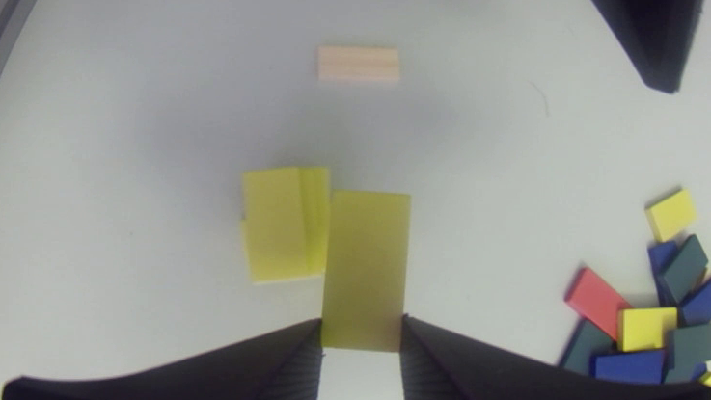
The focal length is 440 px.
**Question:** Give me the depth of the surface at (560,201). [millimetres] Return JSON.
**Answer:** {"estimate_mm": 207}

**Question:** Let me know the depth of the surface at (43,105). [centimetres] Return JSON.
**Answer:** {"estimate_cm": 19.0}

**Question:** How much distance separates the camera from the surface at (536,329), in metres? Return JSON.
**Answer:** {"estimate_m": 0.188}

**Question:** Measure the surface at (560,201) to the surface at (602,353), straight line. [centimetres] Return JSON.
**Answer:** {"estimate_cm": 8.0}

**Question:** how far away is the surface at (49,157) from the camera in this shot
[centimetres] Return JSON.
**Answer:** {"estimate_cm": 18.3}

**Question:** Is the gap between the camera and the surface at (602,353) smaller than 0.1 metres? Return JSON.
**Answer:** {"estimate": false}

